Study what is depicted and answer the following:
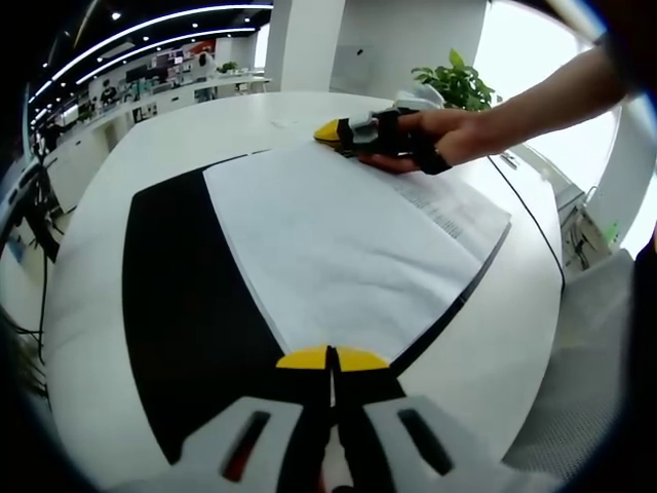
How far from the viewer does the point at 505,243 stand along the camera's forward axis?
233 millimetres

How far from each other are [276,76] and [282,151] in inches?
107.54

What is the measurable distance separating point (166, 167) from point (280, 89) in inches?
103.60

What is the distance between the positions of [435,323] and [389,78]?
3140 mm

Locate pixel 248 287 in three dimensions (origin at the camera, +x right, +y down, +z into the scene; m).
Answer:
(-0.058, 0.028, 0.143)

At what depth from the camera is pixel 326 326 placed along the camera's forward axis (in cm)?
13.1

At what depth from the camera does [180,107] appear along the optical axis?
1.341 m

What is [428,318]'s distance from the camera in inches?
5.52

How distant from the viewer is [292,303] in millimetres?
139

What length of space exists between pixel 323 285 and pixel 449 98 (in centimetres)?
88.7

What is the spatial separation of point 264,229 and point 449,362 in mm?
183

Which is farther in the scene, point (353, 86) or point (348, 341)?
point (353, 86)

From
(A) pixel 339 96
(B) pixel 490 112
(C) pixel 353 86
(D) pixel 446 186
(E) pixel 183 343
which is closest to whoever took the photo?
(E) pixel 183 343

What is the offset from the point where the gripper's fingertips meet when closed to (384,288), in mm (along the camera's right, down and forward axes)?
(36, -28, 39)

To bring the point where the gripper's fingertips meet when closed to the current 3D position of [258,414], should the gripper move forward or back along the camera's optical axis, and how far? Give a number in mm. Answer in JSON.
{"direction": "back", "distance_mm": 65}

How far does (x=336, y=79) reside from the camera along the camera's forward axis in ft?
9.126

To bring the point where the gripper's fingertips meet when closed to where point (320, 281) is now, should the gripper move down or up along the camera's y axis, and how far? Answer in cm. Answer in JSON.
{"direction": "up", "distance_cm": 3.3}

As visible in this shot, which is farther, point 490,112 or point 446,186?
point 446,186

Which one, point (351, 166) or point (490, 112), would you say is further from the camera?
point (351, 166)

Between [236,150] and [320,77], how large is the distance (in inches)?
113.11

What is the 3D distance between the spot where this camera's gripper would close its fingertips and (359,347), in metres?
0.017

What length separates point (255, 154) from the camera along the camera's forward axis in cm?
28.0

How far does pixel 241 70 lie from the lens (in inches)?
149.45

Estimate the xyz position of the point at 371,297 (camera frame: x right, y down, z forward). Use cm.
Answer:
(2.8, 3.6, 14.8)

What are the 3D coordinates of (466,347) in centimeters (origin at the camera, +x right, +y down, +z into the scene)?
(10.5, 7.8, 13.0)

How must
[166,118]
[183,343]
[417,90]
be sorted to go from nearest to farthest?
[183,343]
[417,90]
[166,118]

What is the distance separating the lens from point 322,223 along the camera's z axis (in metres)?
0.194
